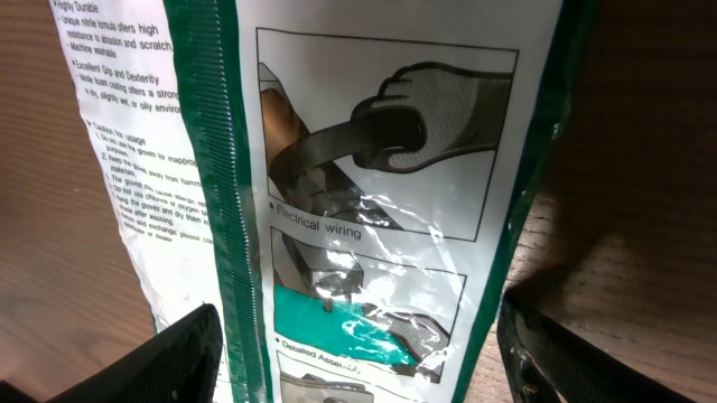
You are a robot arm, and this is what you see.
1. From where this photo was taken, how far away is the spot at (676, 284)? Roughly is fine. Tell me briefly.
0.07 metres, roughly.
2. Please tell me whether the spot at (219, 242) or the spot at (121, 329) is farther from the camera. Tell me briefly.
The more distant is the spot at (121, 329).
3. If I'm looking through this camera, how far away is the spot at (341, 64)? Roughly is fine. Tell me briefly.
Approximately 0.07 metres.
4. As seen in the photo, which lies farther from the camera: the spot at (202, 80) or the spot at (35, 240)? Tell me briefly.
The spot at (35, 240), by depth.
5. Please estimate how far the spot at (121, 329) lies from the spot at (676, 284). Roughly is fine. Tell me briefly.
approx 0.24 metres
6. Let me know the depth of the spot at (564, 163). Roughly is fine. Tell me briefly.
The spot at (564, 163) sits about 0.07 metres away.
